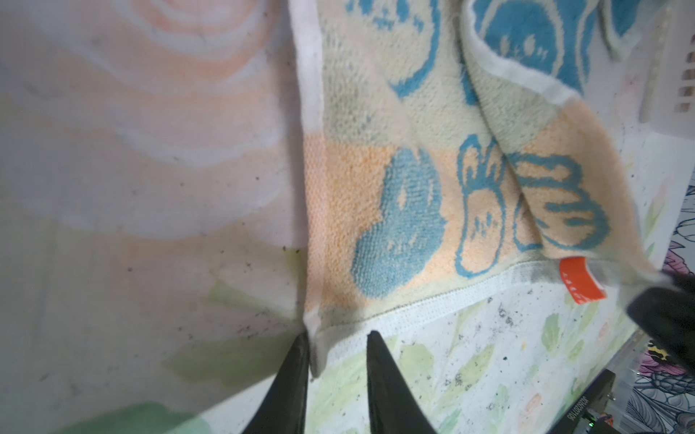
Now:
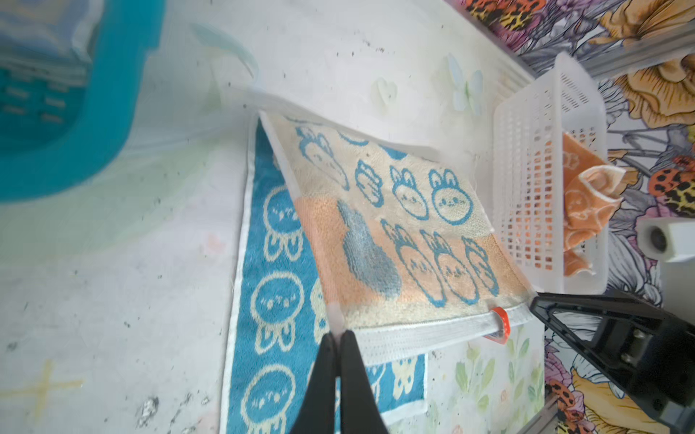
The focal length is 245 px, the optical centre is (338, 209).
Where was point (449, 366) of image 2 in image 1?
[534, 327]
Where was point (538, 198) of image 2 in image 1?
out of view
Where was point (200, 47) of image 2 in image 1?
out of view
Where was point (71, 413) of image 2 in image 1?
out of view
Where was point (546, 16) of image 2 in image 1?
out of view
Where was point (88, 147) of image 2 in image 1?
moved
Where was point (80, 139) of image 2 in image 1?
moved
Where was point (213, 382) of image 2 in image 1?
out of view
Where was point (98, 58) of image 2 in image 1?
out of view
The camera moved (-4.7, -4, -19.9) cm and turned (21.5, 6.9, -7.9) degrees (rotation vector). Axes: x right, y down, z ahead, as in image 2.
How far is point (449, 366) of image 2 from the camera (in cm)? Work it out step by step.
Match in image 1: (534, 327)
Lens distortion: small, but non-square pixels can throw off triangulation
Depth ≈ 36.4 cm
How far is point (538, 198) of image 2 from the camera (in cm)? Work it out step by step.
Match in image 1: out of view, so can't triangulate
Depth ≈ 36.2 cm
